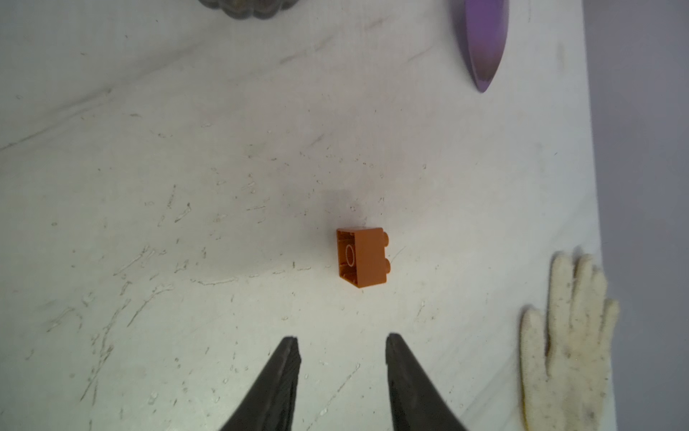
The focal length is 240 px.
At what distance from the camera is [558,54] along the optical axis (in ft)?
0.90

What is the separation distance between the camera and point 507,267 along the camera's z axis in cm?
23.2

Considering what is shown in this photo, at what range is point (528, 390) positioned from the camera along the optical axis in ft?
0.74

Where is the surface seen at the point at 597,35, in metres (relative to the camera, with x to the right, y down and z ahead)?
(0.360, -0.227, 0.337)

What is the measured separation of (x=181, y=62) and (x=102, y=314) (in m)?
0.13

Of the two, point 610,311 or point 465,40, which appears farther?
point 610,311

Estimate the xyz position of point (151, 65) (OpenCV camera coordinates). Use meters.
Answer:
(-0.105, -0.075, 0.134)

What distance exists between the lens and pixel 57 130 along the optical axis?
11.9 cm

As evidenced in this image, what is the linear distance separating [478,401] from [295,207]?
0.733 ft

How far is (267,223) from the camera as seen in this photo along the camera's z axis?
15.4cm

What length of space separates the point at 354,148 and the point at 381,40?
0.09 m

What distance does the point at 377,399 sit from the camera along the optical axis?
0.18 meters

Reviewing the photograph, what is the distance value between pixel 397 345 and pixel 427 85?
7.66 inches

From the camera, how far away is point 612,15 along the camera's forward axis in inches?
12.81

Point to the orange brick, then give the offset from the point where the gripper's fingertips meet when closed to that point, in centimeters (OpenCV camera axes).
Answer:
[363, 258], offset (1.3, -2.5, 4.8)

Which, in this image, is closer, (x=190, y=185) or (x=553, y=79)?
(x=190, y=185)

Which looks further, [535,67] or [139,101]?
[535,67]

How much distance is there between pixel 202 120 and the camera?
0.14m
